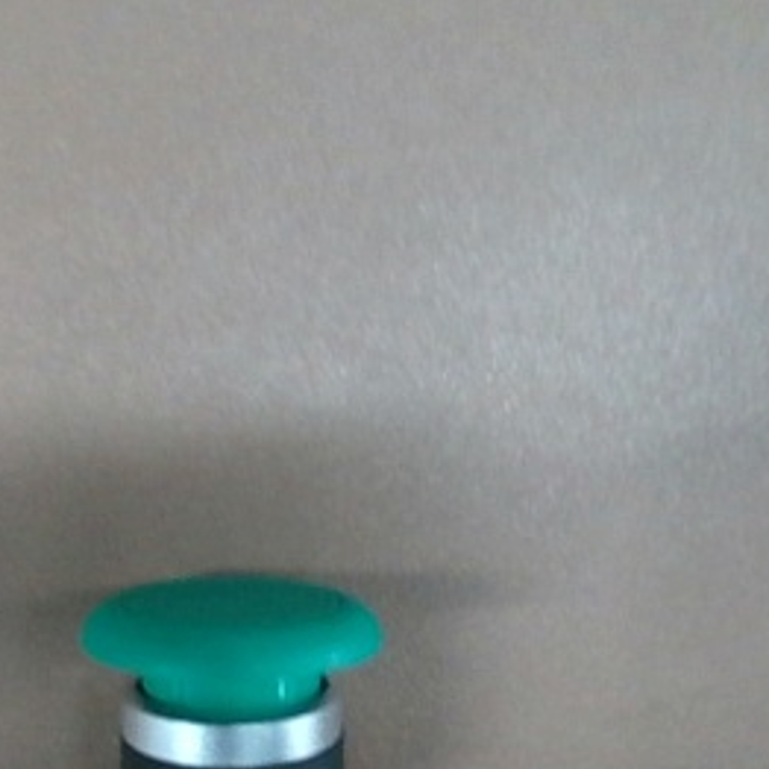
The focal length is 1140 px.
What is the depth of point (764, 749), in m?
0.17
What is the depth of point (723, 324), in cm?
16.2
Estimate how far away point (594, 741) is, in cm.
16.8
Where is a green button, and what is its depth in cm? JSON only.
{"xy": [221, 647], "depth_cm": 13.9}
